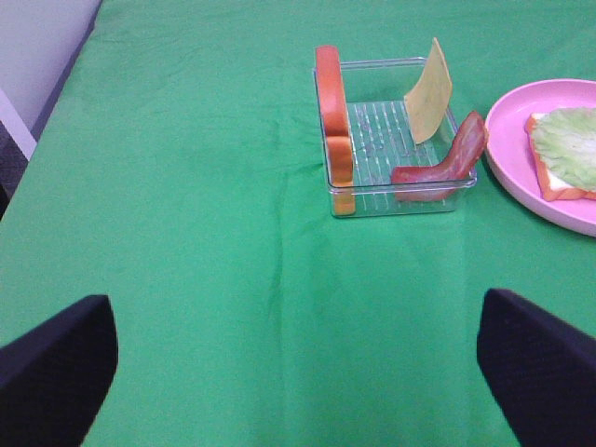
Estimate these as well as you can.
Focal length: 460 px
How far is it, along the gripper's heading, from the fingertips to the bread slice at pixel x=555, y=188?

30.3 centimetres or so.

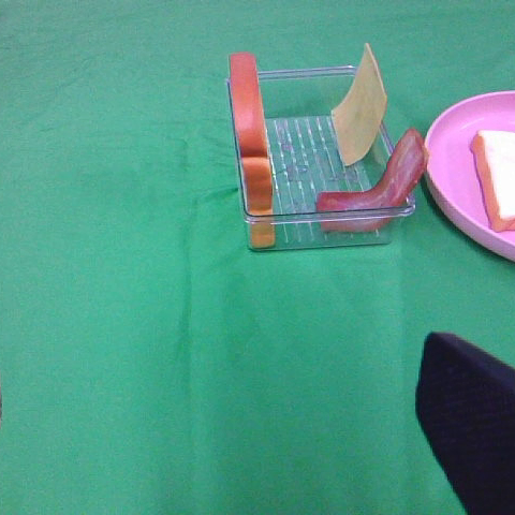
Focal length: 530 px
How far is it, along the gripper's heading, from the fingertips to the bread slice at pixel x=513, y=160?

34.7 centimetres or so.

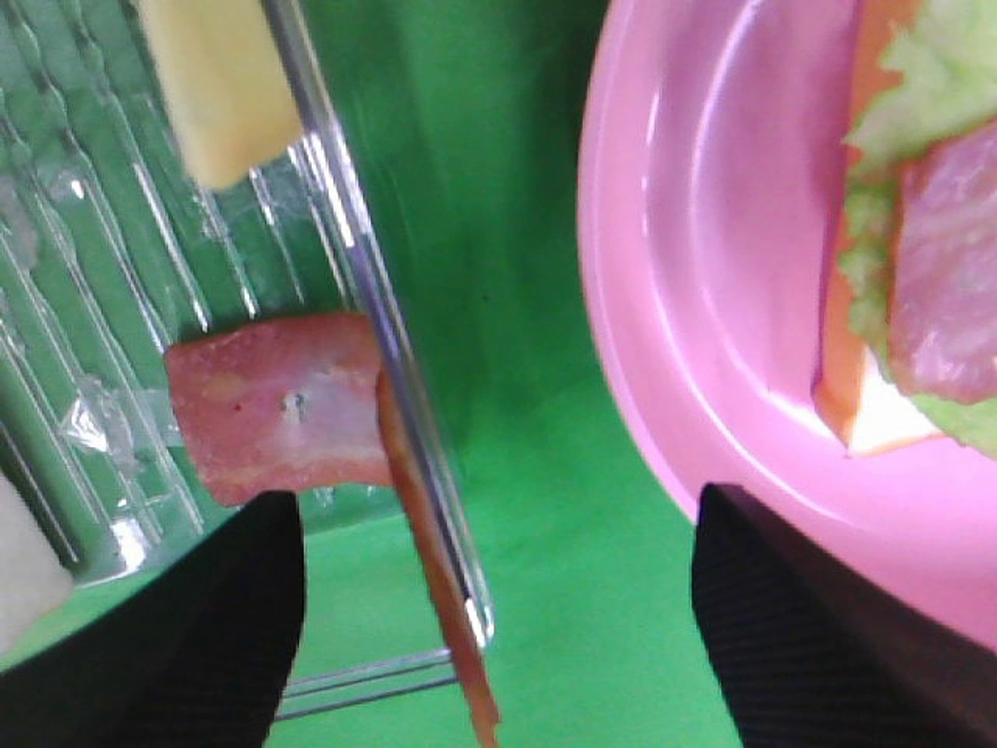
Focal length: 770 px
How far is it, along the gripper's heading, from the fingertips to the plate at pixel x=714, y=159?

5.5 centimetres or so.

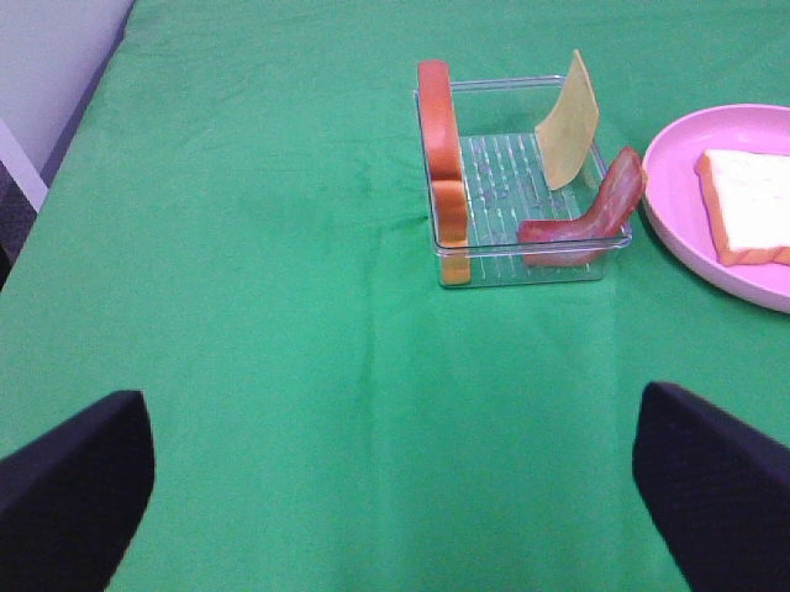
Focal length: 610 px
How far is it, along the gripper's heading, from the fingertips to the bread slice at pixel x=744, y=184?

34.6 centimetres or so.

